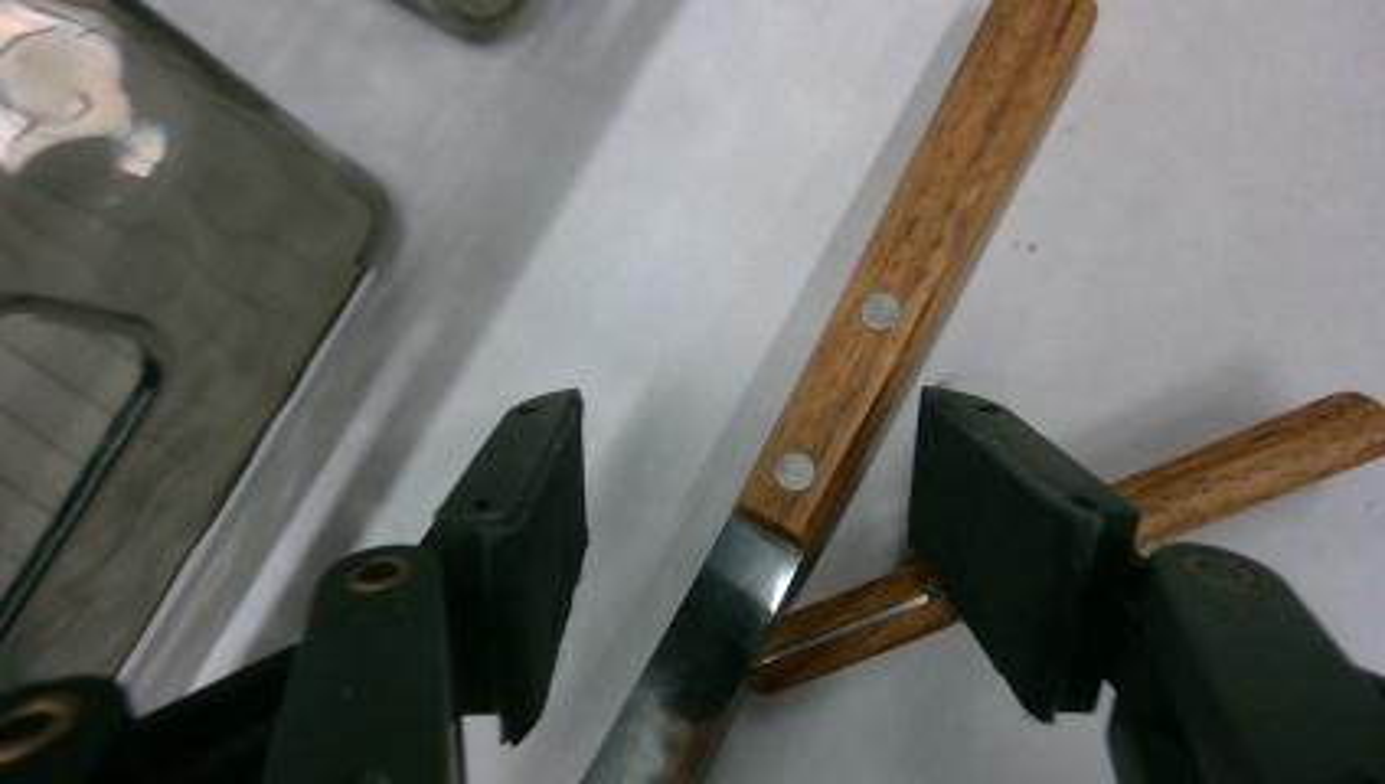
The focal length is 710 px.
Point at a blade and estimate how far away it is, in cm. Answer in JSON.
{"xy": [674, 710], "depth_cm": 10.6}
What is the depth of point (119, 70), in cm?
7.2
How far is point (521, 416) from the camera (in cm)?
9.0
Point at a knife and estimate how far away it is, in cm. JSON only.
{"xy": [958, 178], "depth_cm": 10.9}
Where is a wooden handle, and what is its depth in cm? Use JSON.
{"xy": [1007, 83], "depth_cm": 11.1}
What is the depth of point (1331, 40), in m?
0.12
